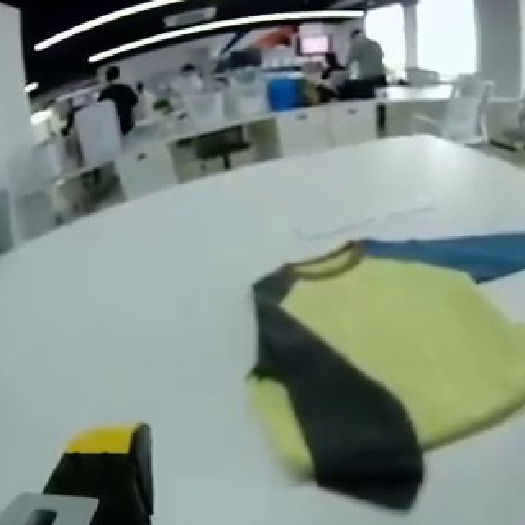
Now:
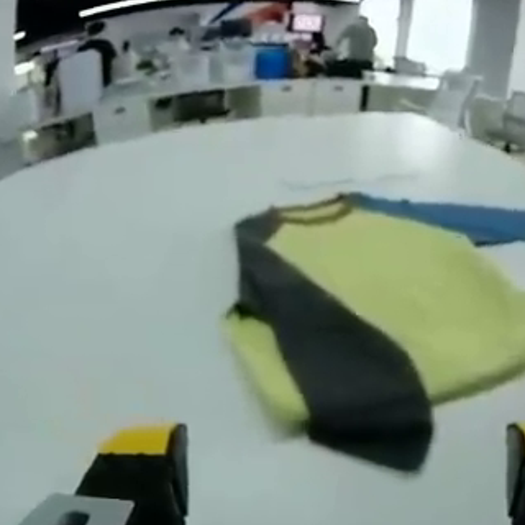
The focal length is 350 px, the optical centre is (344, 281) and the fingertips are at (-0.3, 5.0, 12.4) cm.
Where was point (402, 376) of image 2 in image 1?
[397, 426]
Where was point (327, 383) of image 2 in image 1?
[331, 435]
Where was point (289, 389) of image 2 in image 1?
[299, 442]
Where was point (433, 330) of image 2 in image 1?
[431, 378]
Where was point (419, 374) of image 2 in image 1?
[413, 424]
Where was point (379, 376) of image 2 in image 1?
[377, 427]
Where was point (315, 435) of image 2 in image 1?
[320, 481]
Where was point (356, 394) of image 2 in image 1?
[355, 445]
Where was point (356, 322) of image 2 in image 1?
[359, 377]
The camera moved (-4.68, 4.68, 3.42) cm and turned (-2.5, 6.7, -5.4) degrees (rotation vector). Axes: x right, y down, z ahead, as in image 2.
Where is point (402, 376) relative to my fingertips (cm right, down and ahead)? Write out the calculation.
Match in image 1: (397, 426)
Lens distortion: large, but it has little effect on this depth
With the camera's turn undone = (397, 426) rotated by (2.5, -6.7, 5.4) degrees = (342, 410)
Parallax in x = 342 - 402 = -60 px
Pixels from centre = 342 - 344 = -2 px
Depth = (focal length * move right - pixels from centre * move ahead) / parallax = (350 * (-4.68) - (-2) * 3.42) / (-60) = (-1638 - (-6.84)) / (-60) = -1631.16 / (-60) = 27.2 cm
Right of the camera ≈ 4.7 cm
Down from the camera ≈ 7.7 cm
Offset = (right, down, depth) - fingertips = (4.7, 7.7, 27.2) - (-0.3, 5.0, 12.4) = (5.0, 2.7, 14.8) cm
Is that point where the fingertips would close? no
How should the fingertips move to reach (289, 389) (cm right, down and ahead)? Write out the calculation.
Match in image 1: (299, 442)
Lens distortion: too large to triangulate
Depth by eye ≈ 25.8 cm
Right of the camera ≈ -4.2 cm
Down from the camera ≈ 8.4 cm
Offset = (right, down, depth) - fingertips = (-4.2, 8.4, 25.8) - (-0.3, 5.0, 12.4) = (-3.9, 3.4, 13.4) cm
Is that point where the fingertips would close? no
